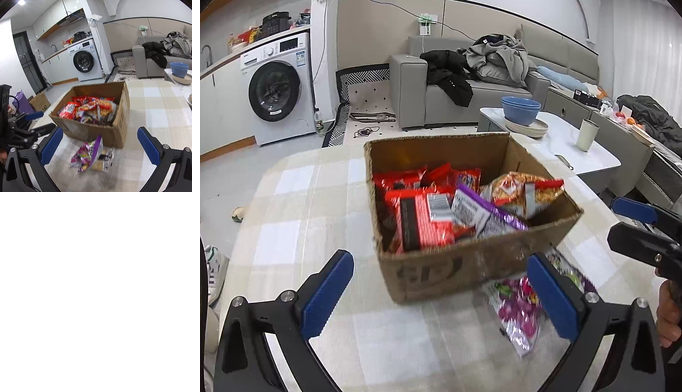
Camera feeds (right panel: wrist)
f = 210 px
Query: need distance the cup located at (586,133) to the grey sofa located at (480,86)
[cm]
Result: 102.2 centimetres
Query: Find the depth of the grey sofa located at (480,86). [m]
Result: 1.509 metres
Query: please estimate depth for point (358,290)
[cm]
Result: 20.5 centimetres
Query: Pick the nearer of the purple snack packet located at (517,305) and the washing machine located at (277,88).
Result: The purple snack packet
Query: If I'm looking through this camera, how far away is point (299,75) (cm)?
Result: 105.2 centimetres
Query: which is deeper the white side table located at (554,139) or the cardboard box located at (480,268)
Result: The white side table
